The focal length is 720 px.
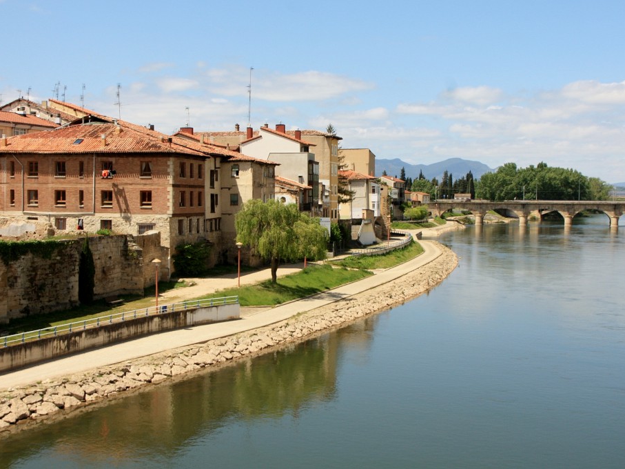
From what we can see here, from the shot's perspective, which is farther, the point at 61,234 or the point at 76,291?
the point at 61,234

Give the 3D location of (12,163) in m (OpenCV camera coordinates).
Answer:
(-22.18, -5.28, 52.88)

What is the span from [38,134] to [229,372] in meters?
28.3

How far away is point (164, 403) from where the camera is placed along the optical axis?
32.1m

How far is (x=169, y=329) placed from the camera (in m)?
40.8

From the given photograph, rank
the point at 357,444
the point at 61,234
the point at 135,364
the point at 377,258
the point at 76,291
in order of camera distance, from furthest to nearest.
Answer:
the point at 377,258 > the point at 61,234 > the point at 76,291 > the point at 135,364 > the point at 357,444

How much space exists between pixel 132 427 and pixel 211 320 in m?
14.5

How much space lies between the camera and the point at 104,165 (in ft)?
168

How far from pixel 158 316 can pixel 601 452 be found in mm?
23538

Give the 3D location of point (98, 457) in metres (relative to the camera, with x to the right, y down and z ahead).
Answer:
(-7.98, 8.29, 26.63)

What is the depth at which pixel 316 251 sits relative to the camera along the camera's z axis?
53.8 metres

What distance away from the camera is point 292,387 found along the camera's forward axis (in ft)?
119

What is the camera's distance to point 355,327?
164 feet

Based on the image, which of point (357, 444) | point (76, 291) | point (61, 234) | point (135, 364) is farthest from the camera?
point (61, 234)

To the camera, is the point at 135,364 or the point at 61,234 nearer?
the point at 135,364

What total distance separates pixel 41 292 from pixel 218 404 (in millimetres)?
12971

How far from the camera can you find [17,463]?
25.5 metres

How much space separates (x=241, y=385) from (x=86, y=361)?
7479 mm

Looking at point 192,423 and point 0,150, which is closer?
point 192,423

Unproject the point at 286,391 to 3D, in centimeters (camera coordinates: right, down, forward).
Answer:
(-130, 778, 3561)

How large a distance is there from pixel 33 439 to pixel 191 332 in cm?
1437

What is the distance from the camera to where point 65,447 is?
88.6ft

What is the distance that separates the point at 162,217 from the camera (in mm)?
50261
